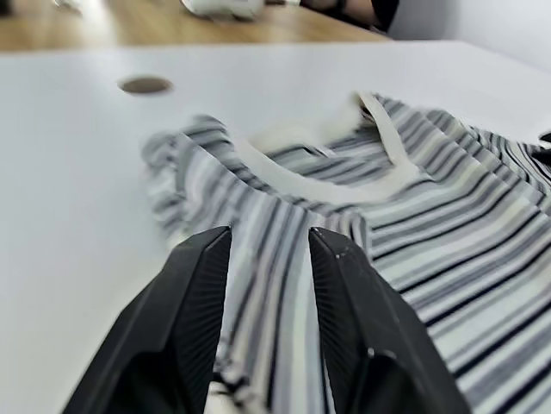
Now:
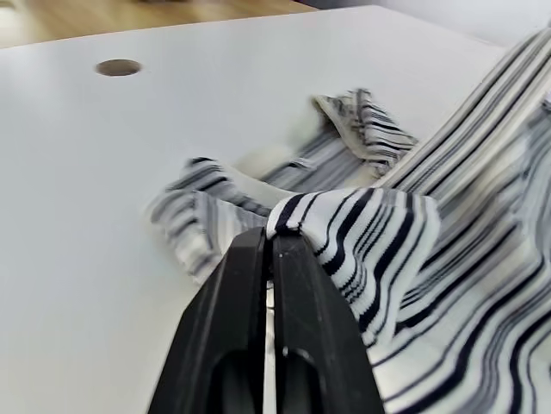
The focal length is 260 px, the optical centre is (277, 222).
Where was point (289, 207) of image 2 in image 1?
moved
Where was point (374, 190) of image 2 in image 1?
moved
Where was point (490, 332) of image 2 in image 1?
out of view
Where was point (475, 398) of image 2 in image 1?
out of view
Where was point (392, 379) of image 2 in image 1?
out of view
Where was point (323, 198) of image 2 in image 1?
moved
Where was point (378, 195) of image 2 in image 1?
moved
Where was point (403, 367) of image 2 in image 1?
out of view
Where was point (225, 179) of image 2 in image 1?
moved
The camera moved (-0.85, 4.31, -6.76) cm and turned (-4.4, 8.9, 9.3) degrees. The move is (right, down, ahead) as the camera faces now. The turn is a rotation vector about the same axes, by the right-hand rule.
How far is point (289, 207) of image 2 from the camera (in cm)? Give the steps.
Same point in image 1: it moved, so can't triangulate
Depth ≈ 9.1 cm
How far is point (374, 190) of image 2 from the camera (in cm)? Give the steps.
Same point in image 1: it moved, so can't triangulate
Depth ≈ 11.0 cm
